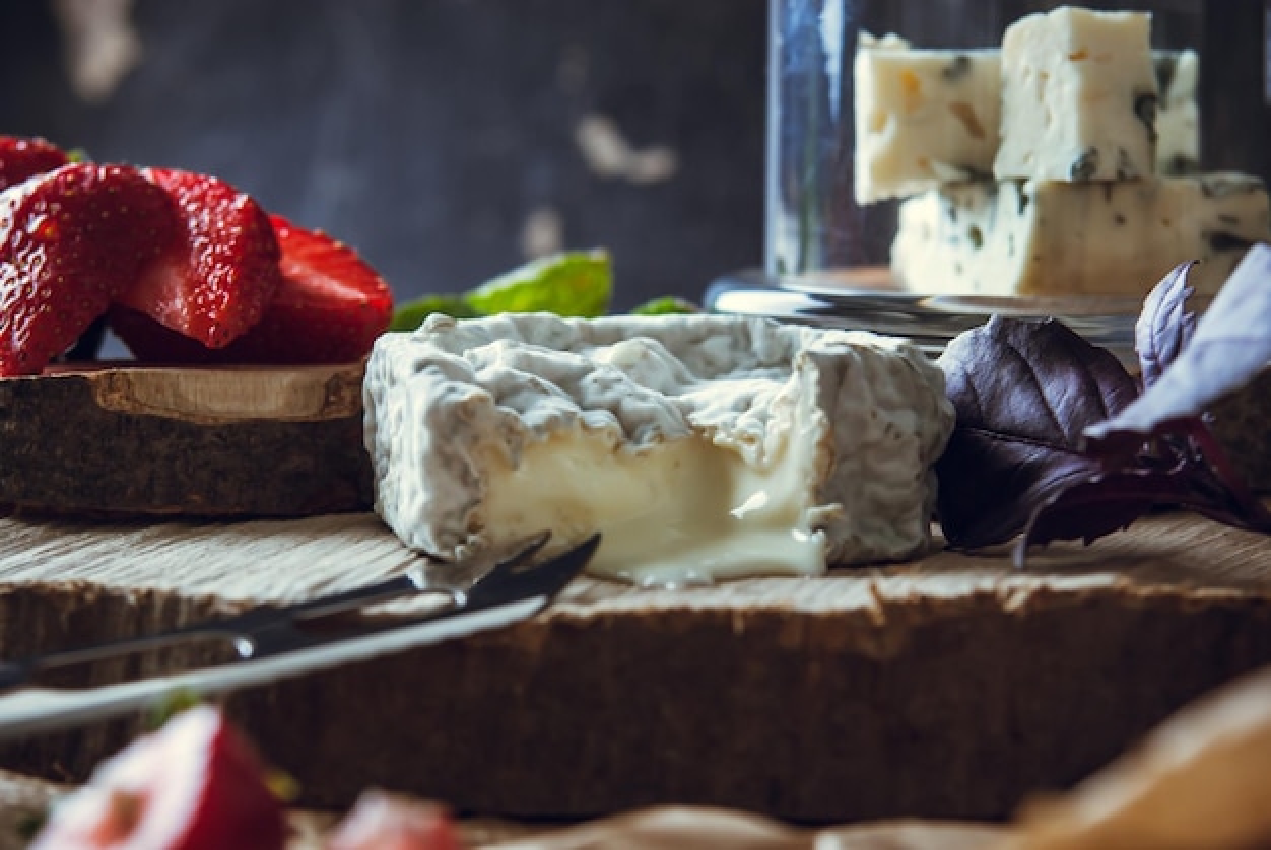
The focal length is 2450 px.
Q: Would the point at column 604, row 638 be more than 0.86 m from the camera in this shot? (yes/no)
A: no
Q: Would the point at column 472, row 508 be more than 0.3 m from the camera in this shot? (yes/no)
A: yes
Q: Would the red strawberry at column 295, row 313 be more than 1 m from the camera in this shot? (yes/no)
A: no
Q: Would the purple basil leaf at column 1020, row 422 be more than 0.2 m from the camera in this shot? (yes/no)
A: yes
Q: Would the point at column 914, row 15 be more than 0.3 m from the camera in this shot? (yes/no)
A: yes
